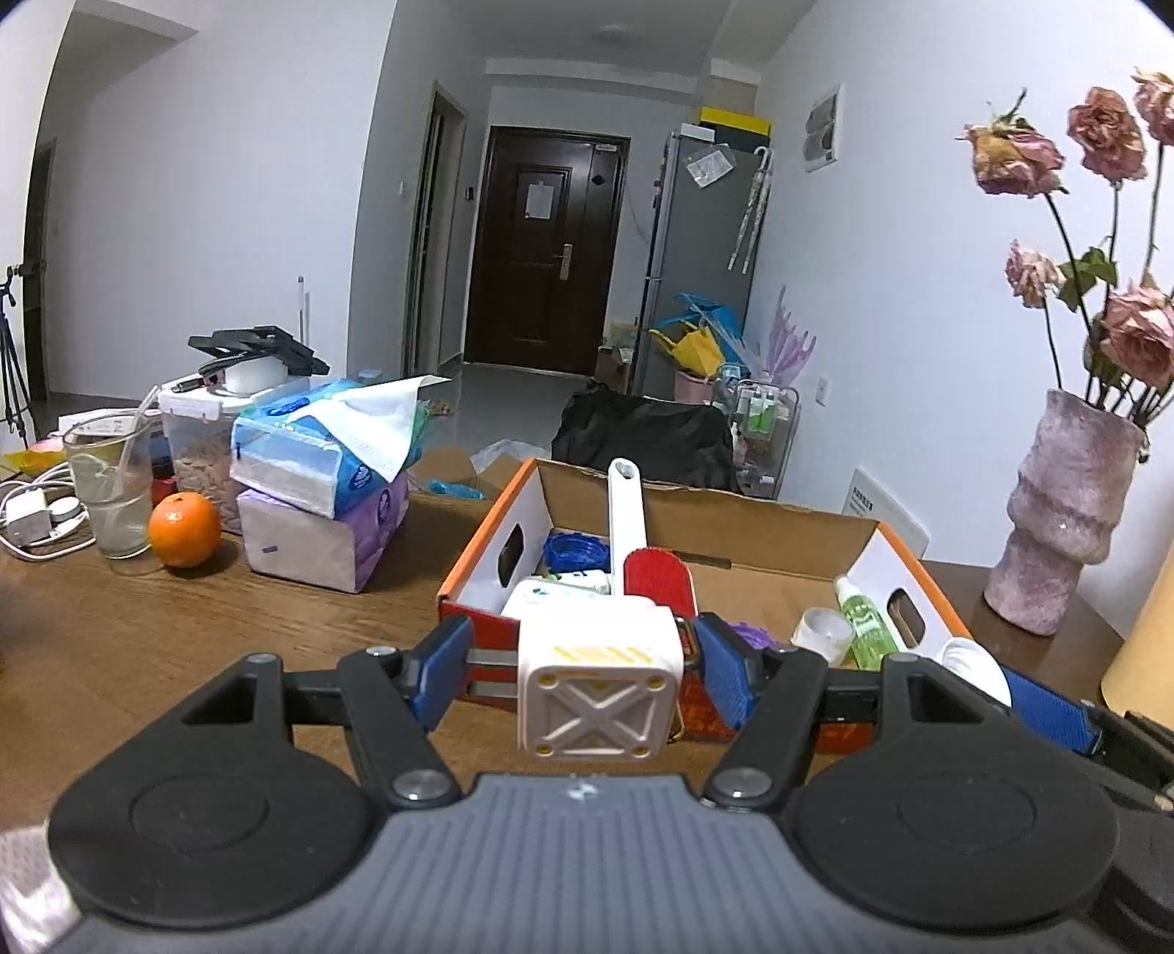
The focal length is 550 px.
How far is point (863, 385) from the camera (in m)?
1.418
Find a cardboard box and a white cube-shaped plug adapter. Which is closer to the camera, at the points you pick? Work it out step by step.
Cardboard box: at (764, 561), depth ~ 48.0 cm
White cube-shaped plug adapter: at (601, 671), depth ~ 11.9 cm
Depths: 11.9 < 48.0
Answer: white cube-shaped plug adapter
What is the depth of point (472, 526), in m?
0.495
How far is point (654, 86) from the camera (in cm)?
347.0
